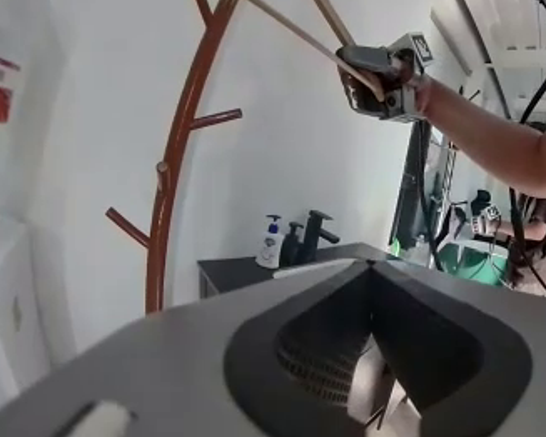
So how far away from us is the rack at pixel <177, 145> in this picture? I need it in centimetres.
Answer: 41.8
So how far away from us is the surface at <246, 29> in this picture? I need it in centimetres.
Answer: 63.8
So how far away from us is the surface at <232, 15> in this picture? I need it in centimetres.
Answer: 60.5
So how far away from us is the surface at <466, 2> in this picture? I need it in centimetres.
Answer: 104.0
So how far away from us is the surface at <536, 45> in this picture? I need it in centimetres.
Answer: 118.2
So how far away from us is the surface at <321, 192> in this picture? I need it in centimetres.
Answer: 100.7
